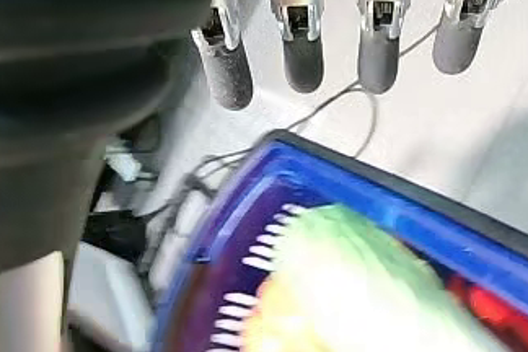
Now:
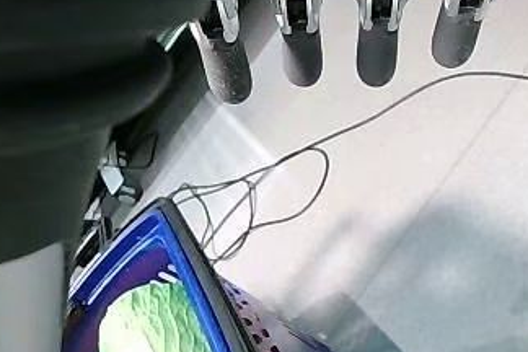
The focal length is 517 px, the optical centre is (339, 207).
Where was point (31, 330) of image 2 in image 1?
on the gripper
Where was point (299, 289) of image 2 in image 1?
hidden
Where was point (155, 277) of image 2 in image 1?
[276, 220]
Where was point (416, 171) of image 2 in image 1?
[486, 86]
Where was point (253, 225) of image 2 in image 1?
hidden
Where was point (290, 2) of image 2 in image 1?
on the gripper
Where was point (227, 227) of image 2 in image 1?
hidden
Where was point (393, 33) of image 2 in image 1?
on the gripper
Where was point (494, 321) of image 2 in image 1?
out of view
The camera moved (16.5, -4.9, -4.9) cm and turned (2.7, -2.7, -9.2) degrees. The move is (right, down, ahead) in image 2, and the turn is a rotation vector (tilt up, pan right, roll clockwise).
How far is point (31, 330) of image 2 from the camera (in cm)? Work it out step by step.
Same point in image 1: it moves with the camera, so can't triangulate
Estimated depth ≈ 7.0 cm
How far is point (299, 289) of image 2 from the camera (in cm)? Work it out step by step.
Same point in image 1: hidden, so can't triangulate
Estimated depth ≈ 91.7 cm
